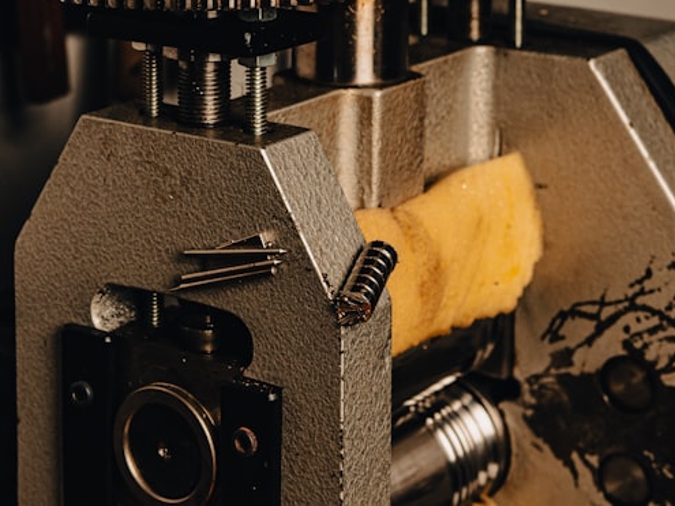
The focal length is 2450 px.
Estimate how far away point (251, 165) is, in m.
0.581
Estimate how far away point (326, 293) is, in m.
0.576
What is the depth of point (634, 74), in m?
0.702
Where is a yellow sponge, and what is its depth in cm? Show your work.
Position in the image: (458, 248)
Opposite edges: (392, 340), (525, 164)
Apparent size = sqrt((525 - 392)**2 + (340 - 164)**2) = 221 px
True size ~ 6.1 cm
Distance from the camera = focal length * true size / apparent size = 2450 * 6.1 / 221 = 67.6 cm
